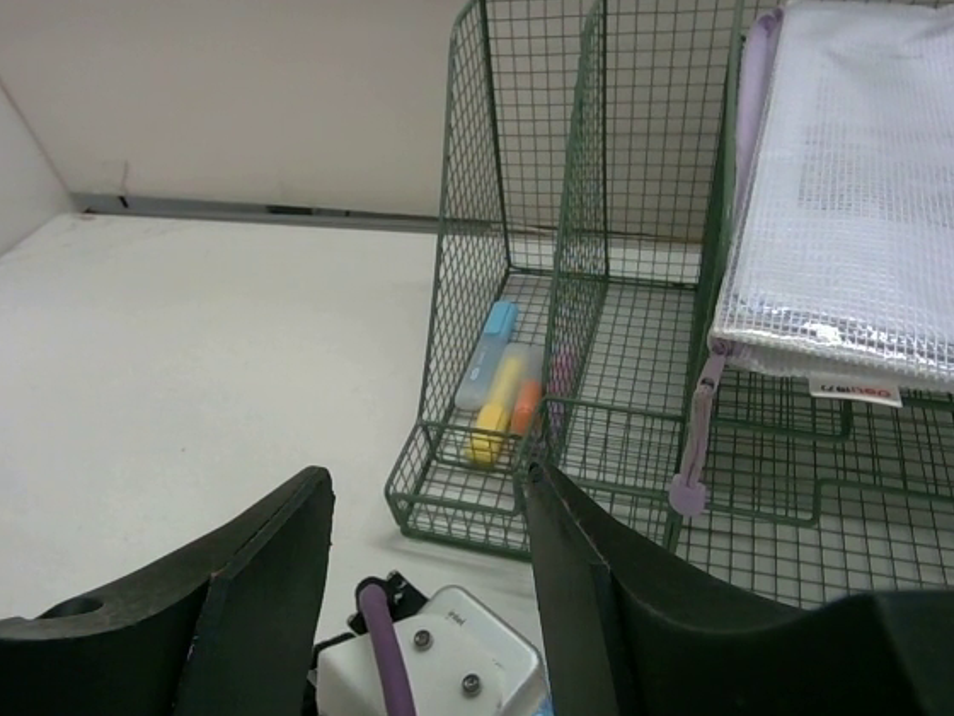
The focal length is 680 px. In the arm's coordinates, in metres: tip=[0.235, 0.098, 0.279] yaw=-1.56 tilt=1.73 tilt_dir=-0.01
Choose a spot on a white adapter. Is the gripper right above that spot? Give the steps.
White adapter: at (474, 670)
Going straight down, the gripper lands at: (471, 632)
Error right in the image ≈ 0.001 m
Error up in the image ≈ -0.011 m
Image right, in the arm's axes = (cos(yaw), sin(yaw)) = (cos(-1.56), sin(-1.56)) = (0.011, -1.000)
Image up, in the arm's axes = (-sin(yaw), cos(yaw)) = (1.000, 0.011)
Move = error right × image right + error up × image up = 0.001 × (0.011, -1.000) + (-0.011) × (1.000, 0.011) = (-0.011, -0.001) m
New position = tip + move = (0.235, 0.098) + (-0.011, -0.001) = (0.224, 0.097) m
Length of the move = √((-0.011)² + (-0.001)²) = 0.011 m
Lined up (within 0.02 m)? 0.011 < 0.02, so yes
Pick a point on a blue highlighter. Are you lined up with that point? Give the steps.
Blue highlighter: at (471, 398)
Going straight down, the gripper lands at: (471, 632)
Error right in the image ≈ -0.017 m
Error up in the image ≈ 0.285 m
Image right, in the arm's axes = (cos(yaw), sin(yaw)) = (cos(-1.56), sin(-1.56)) = (0.011, -1.000)
Image up, in the arm's axes = (-sin(yaw), cos(yaw)) = (1.000, 0.011)
Move = error right × image right + error up × image up = -0.017 × (0.011, -1.000) + 0.285 × (1.000, 0.011) = (0.285, 0.020) m
New position = tip + move = (0.235, 0.098) + (0.285, 0.020) = (0.520, 0.118) m
Length of the move = √(0.285² + 0.020²) = 0.286 m
Lined up (within 0.02 m)? 0.286 ≥ 0.02, so no
